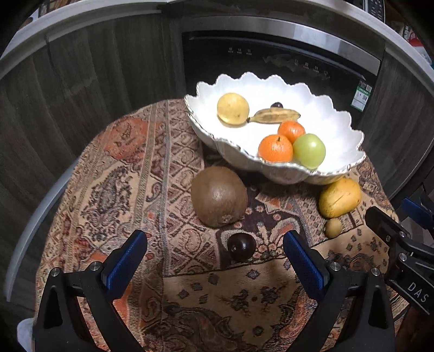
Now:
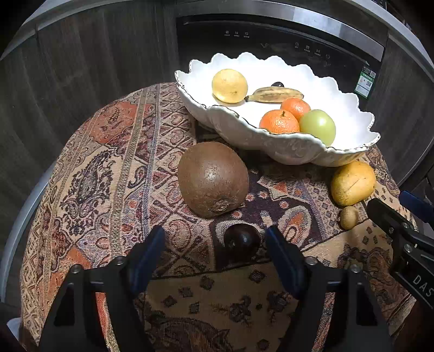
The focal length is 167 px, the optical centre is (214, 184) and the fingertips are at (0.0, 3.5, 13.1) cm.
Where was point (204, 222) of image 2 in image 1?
[212, 231]
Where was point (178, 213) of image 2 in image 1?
[190, 223]
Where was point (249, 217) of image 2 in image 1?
[248, 227]
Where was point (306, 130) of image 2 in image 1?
[298, 153]
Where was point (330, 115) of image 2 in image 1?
[320, 138]
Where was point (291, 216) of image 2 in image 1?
[283, 226]
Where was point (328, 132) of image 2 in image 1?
[318, 154]
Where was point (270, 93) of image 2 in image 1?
[269, 115]
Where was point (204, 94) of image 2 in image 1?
[210, 117]
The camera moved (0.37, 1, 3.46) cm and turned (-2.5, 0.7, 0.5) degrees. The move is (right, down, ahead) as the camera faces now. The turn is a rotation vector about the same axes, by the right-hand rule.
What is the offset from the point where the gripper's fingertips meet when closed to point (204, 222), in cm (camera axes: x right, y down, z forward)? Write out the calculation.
In image 1: (212, 231)
Lens distortion: small
With the camera's turn undone = (212, 231) rotated by (2.5, -0.7, -0.5) degrees = (210, 223)
Parallax in x = 210 - 204 = 6 px, too small to triangulate
Estimated depth ≈ 13.8 cm
Right of the camera = (x - centre x) * depth / focal length = (204 - 214) * 13.8 / 167 = -0.8 cm
Down from the camera = (y - centre y) * depth / focal length = (222 - 184) * 13.8 / 167 = 3.1 cm
From the fingertips = (right, down, depth) - fingertips = (-0.8, 3.1, 13.8) - (0.0, 3.5, 13.1) = (-0.8, -0.4, 0.7) cm
Between the fingers? maybe
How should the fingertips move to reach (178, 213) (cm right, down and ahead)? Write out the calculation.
In image 1: (190, 223)
Lens distortion: small
With the camera's turn undone = (190, 223) rotated by (2.5, -0.7, -0.5) degrees = (188, 216)
Parallax in x = 188 - 178 = 10 px
Pixels from centre = 188 - 214 = -26 px
Depth = (focal length * move right - pixels from centre * move ahead) / parallax = (167 * 0.37 - (-26) * 3.46) / 10 = (61.79 - (-89.96)) / 10 = 151.75 / 10 = 15.2 cm
Right of the camera ≈ -3.4 cm
Down from the camera ≈ 2.8 cm
From the fingertips = (right, down, depth) - fingertips = (-3.4, 2.8, 15.2) - (0.0, 3.5, 13.1) = (-3.4, -0.7, 2.1) cm
Between the fingers? no
